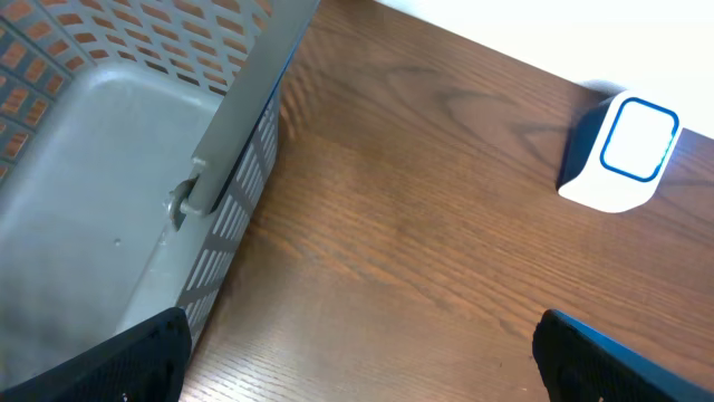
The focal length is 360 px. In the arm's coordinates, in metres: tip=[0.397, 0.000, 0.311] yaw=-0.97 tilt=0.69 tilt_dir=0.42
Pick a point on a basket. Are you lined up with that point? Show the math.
Basket: at (140, 78)
Going straight down, the gripper lands at: (317, 294)
Gap right in the picture ≈ -0.210 m
Gap up in the picture ≈ 0.236 m
Picture right, in the arm's axes = (cos(yaw), sin(yaw)) = (cos(-0.97), sin(-0.97)) = (0.565, -0.825)
Picture up, in the arm's axes = (-sin(yaw), cos(yaw)) = (0.825, 0.565)
Move = gap right × picture right + gap up × picture up = -0.210 × (0.565, -0.825) + 0.236 × (0.825, 0.565) = (0.076, 0.307) m
New position = tip + move = (0.397, 0.000) + (0.076, 0.307) = (0.473, 0.307) m
Length of the move = √(0.076² + 0.307²) = 0.316 m
Lined up (within 0.02 m)? 0.316 ≥ 0.02, so no
